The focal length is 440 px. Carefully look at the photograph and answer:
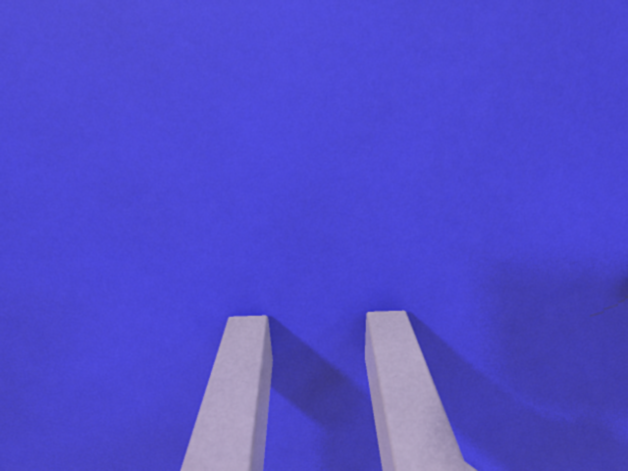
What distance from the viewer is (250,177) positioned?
0.078m

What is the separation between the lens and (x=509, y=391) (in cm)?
10.8

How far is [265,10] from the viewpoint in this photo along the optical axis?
6.5cm

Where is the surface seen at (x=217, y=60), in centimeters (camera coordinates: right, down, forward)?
(-1.5, -2.7, 6.8)

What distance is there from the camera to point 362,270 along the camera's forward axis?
8.8 cm

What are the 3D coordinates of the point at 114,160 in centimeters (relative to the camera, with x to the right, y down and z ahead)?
(-3.4, -1.3, 7.5)

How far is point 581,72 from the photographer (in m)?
0.072

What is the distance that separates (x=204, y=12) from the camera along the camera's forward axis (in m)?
0.065

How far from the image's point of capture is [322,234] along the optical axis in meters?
0.084

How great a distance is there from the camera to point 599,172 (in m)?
0.080

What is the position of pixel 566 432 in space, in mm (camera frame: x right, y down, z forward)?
(66, 52, 117)

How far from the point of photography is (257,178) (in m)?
0.078
